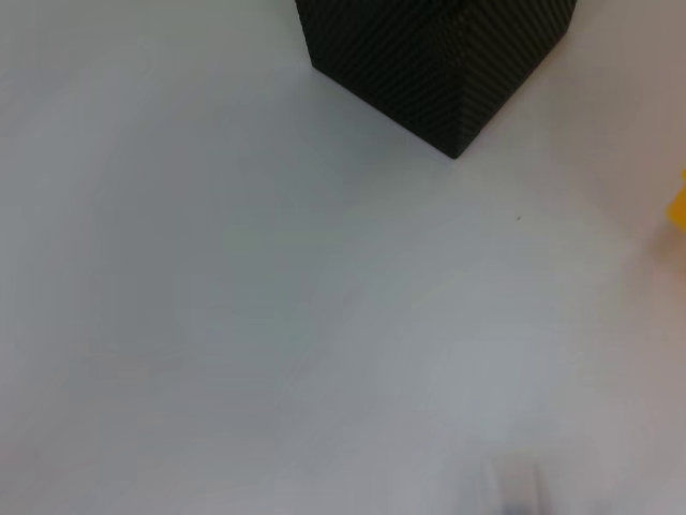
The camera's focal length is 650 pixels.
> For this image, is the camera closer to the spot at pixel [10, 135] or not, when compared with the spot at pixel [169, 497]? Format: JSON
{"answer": false}
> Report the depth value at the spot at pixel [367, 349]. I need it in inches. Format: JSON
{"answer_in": 8.6}
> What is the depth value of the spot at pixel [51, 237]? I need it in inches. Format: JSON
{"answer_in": 9.7}
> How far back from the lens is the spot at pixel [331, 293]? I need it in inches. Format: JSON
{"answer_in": 8.9}
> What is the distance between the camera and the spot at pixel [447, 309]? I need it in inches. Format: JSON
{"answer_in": 8.6}
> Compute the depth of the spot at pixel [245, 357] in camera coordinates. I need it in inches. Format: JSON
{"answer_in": 8.7}
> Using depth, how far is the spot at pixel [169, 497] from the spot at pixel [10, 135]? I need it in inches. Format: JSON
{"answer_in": 6.3}
